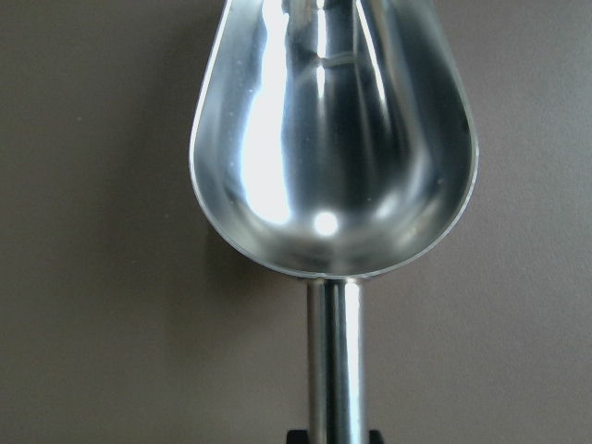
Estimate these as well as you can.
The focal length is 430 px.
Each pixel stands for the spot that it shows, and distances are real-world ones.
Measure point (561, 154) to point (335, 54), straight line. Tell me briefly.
About 106 millimetres.

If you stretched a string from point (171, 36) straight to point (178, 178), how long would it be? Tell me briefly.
It comes to 65 millimetres.

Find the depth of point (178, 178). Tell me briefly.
Estimated at 185 millimetres.

